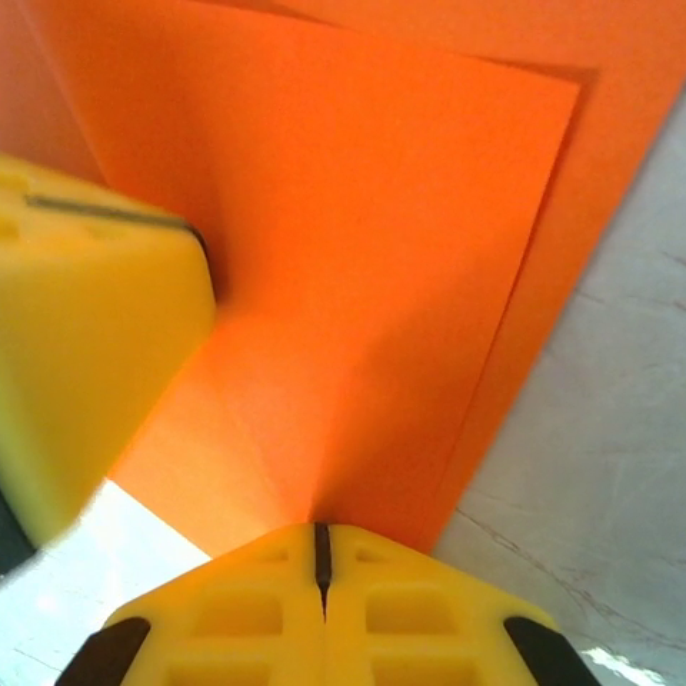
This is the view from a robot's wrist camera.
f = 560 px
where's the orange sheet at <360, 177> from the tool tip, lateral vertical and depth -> 0.4 cm to the right, 6.1 cm up and 0.0 cm forward.
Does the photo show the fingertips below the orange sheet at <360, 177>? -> Yes.
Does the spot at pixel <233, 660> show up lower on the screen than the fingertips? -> Yes.
